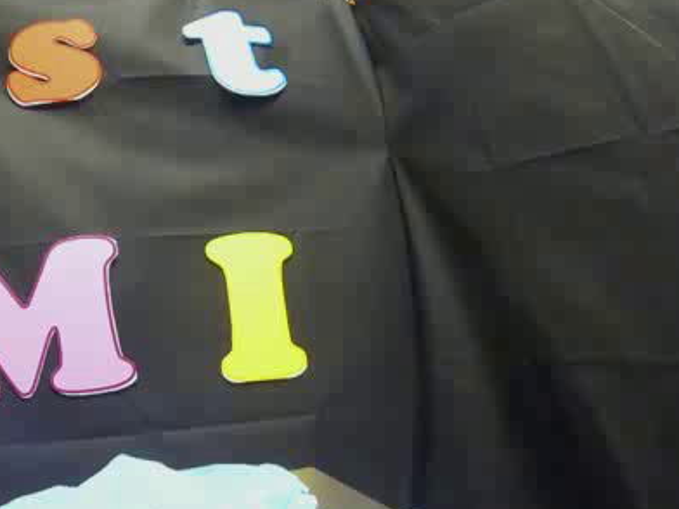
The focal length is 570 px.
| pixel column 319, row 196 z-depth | 116.5 cm |
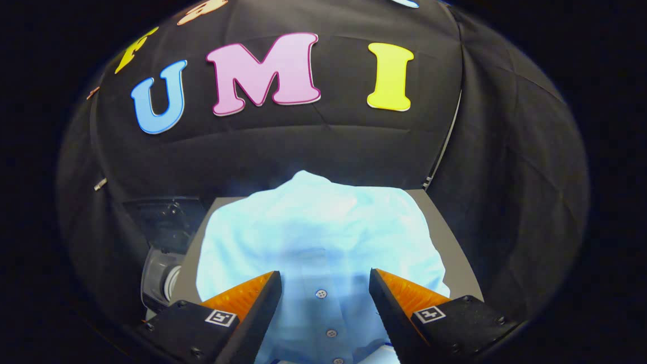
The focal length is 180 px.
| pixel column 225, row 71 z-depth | 41.8 cm |
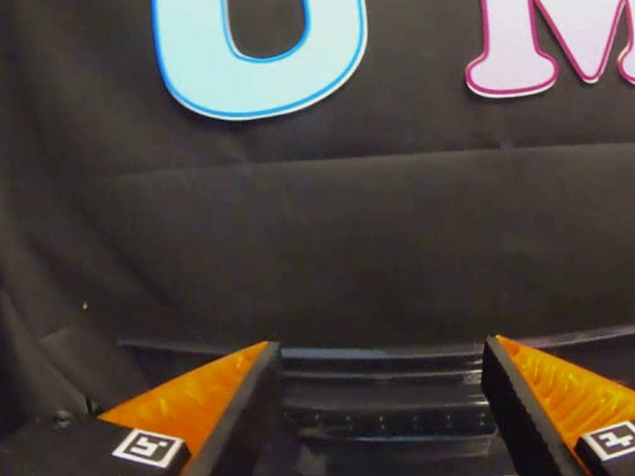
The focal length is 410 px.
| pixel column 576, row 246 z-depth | 48.2 cm |
